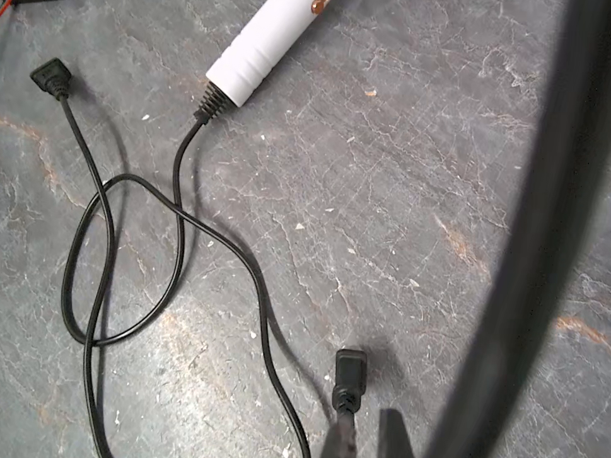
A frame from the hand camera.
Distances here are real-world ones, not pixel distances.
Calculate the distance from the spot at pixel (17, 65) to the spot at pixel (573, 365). 51.2 centimetres
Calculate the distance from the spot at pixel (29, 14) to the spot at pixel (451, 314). 47.1 centimetres
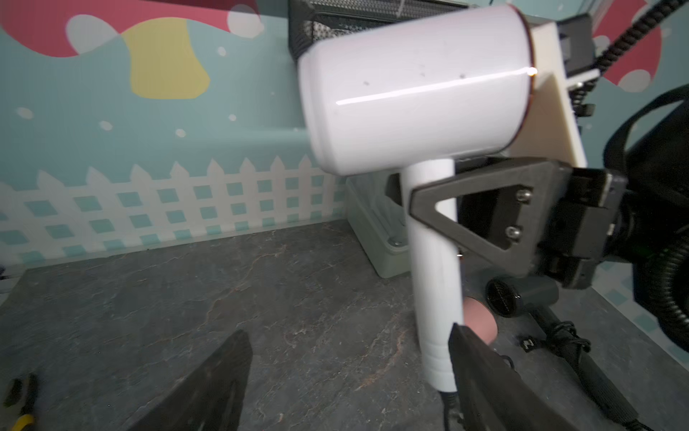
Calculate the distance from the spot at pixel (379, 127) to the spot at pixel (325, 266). 41.8 centimetres
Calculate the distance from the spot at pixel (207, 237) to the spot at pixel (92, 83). 30.1 centimetres
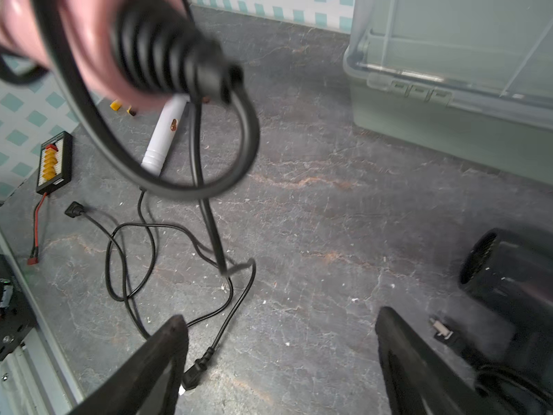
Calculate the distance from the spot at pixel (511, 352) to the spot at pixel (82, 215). 64.4 centimetres
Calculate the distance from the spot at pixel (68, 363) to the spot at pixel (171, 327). 41.4 centimetres
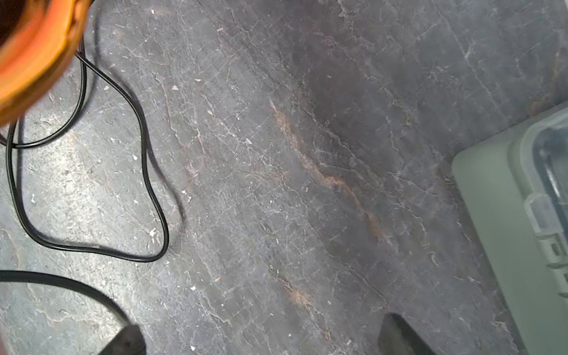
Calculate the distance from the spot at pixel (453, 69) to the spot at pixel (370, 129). 10.9 centimetres
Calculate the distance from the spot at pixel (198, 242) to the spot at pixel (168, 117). 11.9 centimetres
